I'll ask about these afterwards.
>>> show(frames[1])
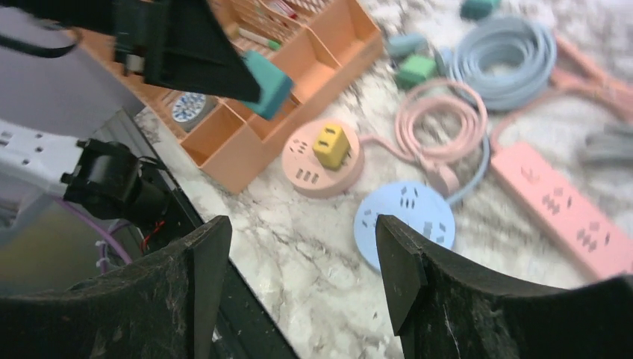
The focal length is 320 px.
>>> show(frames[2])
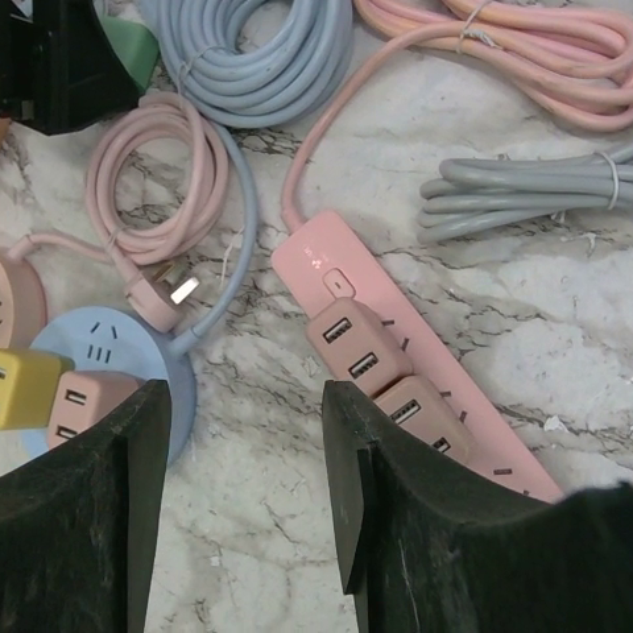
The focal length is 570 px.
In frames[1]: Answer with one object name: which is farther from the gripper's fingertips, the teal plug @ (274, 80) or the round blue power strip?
the round blue power strip
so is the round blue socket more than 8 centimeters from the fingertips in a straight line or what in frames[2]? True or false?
true
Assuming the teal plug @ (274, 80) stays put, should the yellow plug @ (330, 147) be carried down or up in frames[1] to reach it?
up
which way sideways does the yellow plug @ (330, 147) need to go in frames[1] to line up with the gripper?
left
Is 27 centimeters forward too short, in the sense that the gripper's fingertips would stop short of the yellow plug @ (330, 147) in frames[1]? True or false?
false
